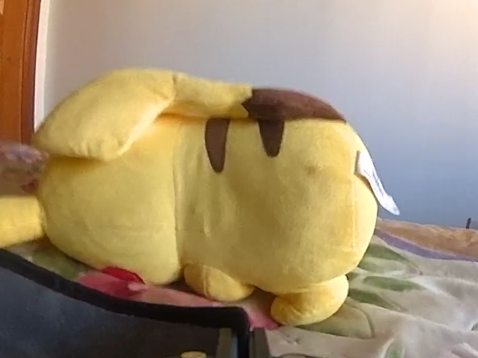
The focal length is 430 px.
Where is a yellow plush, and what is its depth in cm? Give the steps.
Position in the image: (236, 189)
Endpoints: (145, 281), (200, 79)
Apparent size = √((200 - 145)² + (281 - 79)²) = 209 px
True size ≈ 21.7 cm
Depth = focal length · true size / apparent size = 430 · 21.7 / 209 = 44.6 cm
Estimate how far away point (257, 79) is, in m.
1.393
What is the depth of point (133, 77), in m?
0.433
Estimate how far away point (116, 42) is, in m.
1.504
